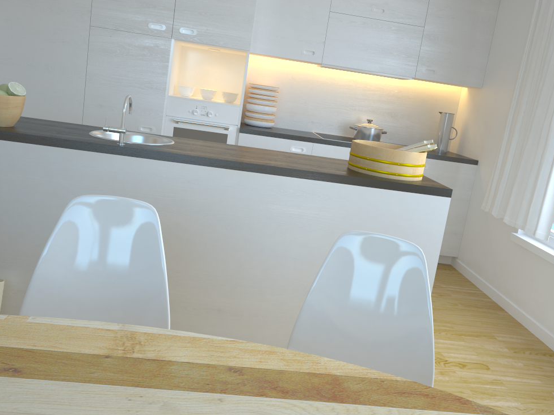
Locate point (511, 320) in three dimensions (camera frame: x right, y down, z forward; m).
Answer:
(1.57, 0.76, 3.41)

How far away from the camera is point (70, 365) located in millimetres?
953

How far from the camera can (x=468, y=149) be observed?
172 inches

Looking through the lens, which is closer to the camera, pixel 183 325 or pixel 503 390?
pixel 183 325

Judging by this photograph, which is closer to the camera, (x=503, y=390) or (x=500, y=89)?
(x=503, y=390)

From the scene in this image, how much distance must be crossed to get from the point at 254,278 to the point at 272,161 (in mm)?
548

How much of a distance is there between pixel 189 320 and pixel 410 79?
2.90 m

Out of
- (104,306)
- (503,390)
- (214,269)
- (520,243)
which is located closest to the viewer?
(104,306)

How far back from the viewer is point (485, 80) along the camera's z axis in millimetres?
4182

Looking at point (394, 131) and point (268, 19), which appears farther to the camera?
point (394, 131)

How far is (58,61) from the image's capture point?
3716 mm

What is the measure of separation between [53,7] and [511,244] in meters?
3.74

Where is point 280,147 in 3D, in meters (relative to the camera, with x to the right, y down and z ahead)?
(0.03, -0.48, 4.01)

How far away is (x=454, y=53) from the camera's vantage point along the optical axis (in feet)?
13.6

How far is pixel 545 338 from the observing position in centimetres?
312

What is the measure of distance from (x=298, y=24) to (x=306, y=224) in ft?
7.53

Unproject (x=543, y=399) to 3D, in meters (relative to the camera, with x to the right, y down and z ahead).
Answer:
(1.29, 0.93, 2.49)

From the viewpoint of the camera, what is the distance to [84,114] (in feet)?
12.6

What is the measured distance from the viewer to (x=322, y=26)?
400cm

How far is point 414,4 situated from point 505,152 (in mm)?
1426

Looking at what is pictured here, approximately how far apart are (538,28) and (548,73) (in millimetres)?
445

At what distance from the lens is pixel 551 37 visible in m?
3.18

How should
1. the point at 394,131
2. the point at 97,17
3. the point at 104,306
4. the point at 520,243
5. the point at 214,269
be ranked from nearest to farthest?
the point at 104,306 < the point at 214,269 < the point at 520,243 < the point at 97,17 < the point at 394,131
